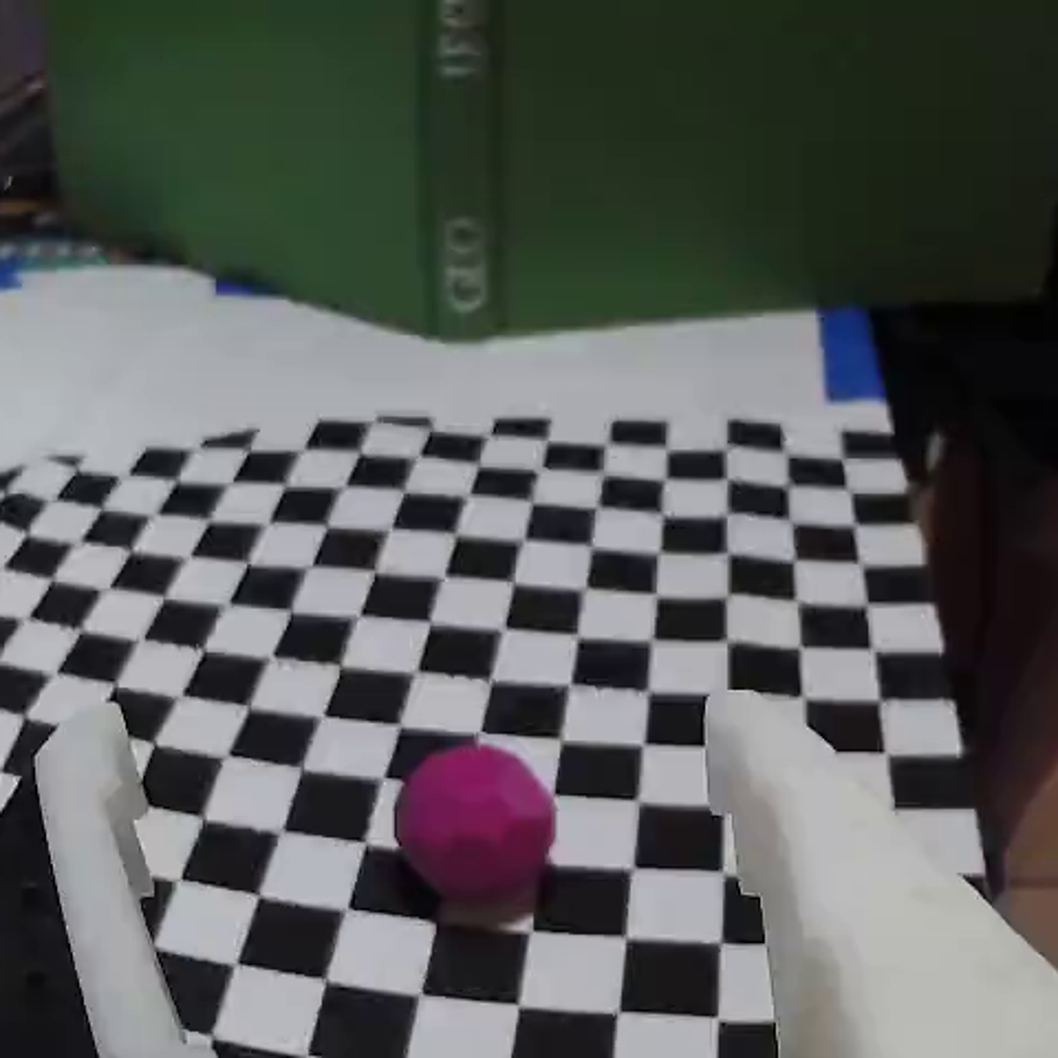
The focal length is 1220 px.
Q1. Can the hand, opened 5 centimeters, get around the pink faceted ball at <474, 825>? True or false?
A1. true

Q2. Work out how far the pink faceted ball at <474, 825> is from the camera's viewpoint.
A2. 23.1 centimeters

